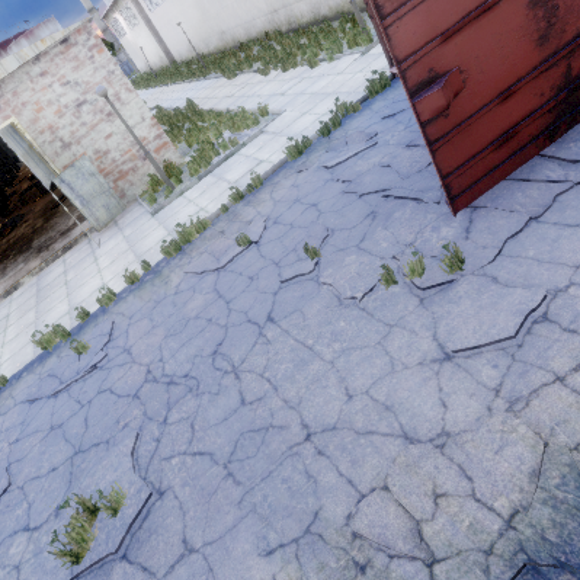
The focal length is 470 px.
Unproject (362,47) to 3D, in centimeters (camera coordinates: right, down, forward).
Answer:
(226, -781, 1476)

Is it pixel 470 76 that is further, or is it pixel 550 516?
pixel 470 76

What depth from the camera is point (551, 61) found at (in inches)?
230

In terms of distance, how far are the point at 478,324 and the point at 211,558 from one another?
341cm

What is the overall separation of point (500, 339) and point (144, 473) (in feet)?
13.9

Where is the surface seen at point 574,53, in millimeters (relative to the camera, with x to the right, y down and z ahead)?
(3488, -2954, 5971)

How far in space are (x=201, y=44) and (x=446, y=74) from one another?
113 feet

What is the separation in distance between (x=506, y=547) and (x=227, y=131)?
14424 millimetres

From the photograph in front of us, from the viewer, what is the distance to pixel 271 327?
651 cm

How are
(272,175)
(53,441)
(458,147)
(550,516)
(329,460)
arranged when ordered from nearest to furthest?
(550,516), (329,460), (458,147), (53,441), (272,175)

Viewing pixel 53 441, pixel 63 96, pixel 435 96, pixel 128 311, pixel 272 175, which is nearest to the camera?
pixel 435 96

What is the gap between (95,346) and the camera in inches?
338

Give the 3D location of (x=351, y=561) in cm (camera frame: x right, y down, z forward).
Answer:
(46, 213, 387)

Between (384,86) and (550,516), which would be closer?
(550,516)

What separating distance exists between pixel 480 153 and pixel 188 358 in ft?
16.0

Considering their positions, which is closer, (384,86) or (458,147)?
(458,147)

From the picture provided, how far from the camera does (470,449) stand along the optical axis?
4.07m

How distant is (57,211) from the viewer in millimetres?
19789

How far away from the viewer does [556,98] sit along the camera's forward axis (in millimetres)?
6113

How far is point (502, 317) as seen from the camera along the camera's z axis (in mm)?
4784

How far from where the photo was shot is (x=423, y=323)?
5287mm

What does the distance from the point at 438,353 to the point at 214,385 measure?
2.87m

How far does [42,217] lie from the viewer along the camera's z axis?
20.5 m
